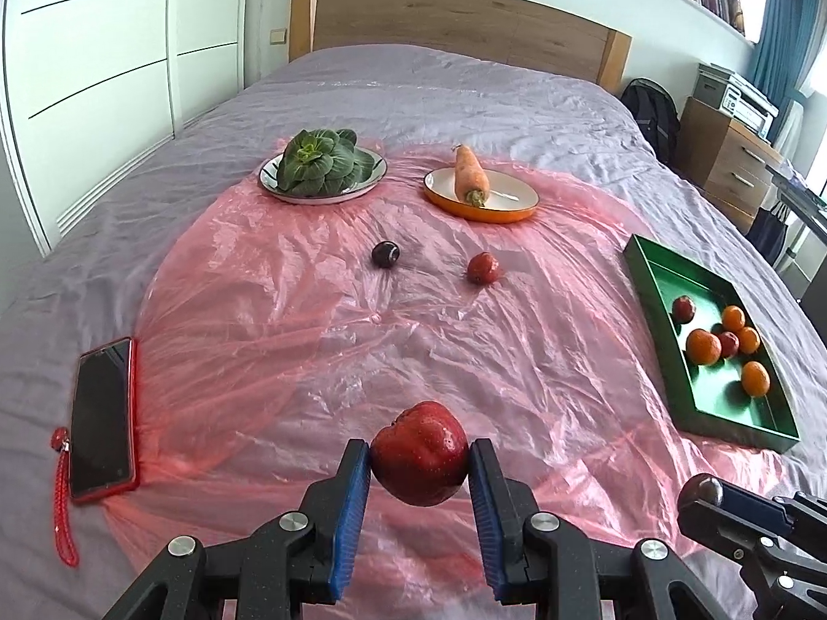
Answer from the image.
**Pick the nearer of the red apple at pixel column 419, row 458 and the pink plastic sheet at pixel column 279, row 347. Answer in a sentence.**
The nearer to the camera, of the red apple at pixel column 419, row 458 and the pink plastic sheet at pixel column 279, row 347, is the red apple.

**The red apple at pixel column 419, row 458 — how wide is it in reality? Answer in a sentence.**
The red apple at pixel column 419, row 458 has a width of 3.1 cm.

